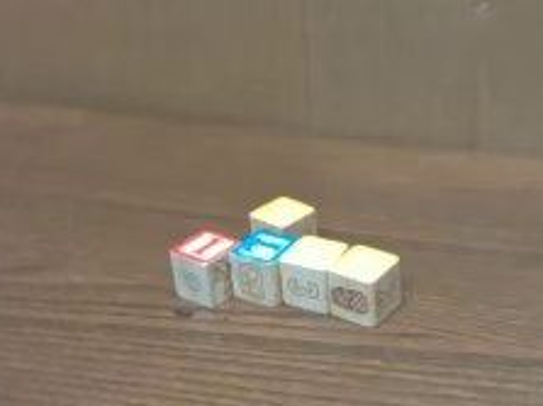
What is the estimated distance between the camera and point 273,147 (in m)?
0.678

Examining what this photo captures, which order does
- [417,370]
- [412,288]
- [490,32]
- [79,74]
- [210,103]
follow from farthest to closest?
[79,74], [210,103], [490,32], [412,288], [417,370]

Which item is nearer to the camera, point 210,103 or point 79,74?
point 210,103

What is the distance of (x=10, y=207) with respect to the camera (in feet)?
2.023

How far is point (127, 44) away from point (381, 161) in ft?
0.917

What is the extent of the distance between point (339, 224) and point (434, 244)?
7.0 centimetres

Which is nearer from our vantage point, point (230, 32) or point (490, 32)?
point (490, 32)

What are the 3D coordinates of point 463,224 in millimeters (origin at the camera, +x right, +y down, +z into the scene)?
(130, 15, 520)

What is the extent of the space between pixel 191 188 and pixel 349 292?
22.2 cm

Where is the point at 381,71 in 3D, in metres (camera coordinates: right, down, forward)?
(0.091, -0.108, 0.641)

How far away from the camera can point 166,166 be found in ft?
2.169

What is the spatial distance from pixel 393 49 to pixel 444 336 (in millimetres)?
290

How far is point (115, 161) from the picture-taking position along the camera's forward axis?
0.676 meters

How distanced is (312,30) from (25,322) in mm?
325

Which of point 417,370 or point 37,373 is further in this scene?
point 37,373

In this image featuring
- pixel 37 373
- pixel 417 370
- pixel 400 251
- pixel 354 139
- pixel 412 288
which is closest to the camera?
pixel 417 370

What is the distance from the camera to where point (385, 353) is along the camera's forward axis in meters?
0.408

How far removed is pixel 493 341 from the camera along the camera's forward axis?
15.98 inches

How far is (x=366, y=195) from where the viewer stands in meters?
0.573

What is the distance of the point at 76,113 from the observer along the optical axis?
80.0 centimetres

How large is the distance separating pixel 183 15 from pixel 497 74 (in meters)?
0.285

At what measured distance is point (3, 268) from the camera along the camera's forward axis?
534mm

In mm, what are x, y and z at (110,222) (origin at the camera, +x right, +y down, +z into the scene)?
(-108, 13, 579)
